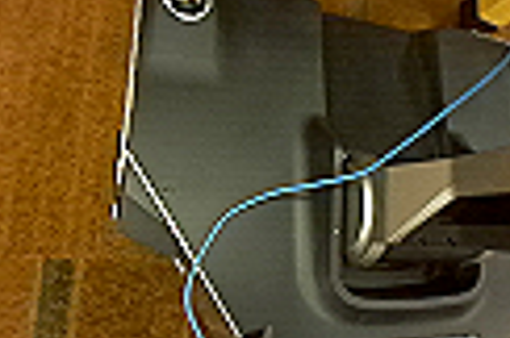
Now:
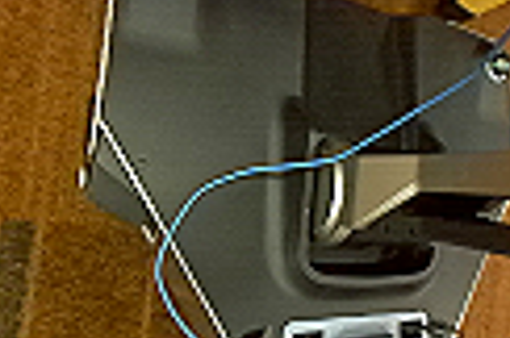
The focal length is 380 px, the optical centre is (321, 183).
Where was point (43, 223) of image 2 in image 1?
[82, 261]
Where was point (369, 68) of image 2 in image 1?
[393, 84]
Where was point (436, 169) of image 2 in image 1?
[472, 169]
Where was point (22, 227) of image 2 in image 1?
[63, 266]
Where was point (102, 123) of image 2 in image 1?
[131, 157]
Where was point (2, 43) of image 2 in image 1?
[44, 95]
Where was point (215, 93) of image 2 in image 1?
[238, 118]
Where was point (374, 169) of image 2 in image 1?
[404, 176]
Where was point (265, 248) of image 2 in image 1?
[296, 272]
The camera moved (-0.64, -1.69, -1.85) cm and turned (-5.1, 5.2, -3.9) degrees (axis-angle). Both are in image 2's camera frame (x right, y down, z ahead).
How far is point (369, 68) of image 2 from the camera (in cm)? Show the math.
Same point in image 1: (393, 84)
Lens distortion: small
With the camera's turn undone = (393, 84) rotated by (5.1, -5.2, 3.9) degrees = (367, 53)
Parallax in y = 53 - 68 = -15 px
Pixels from centre = 53 - 183 = -130 px
Depth = (focal length × move down - pixels from centre × move ahead) / parallax = (380 × (-1.69) - (-130) × (-1.85)) / (-15) = (-642.2 - 240.5) / (-15) = -882.7 / (-15) = 58.8 cm
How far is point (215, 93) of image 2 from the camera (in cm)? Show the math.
Same point in image 1: (238, 118)
Lens distortion: small
With the camera's turn undone = (238, 118) rotated by (5.1, -5.2, 3.9) degrees = (205, 74)
Parallax in y = 74 - 93 = -19 px
Pixels from centre = 74 - 183 = -109 px
Depth = (focal length × move down - pixels from centre × move ahead) / parallax = (380 × (-1.69) - (-109) × (-1.85)) / (-19) = (-642.2 - 201.65) / (-19) = -843.85 / (-19) = 44.4 cm
